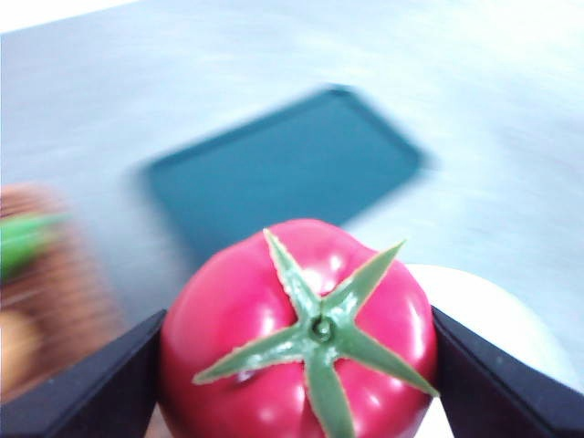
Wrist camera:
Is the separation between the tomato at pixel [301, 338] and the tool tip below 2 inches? yes
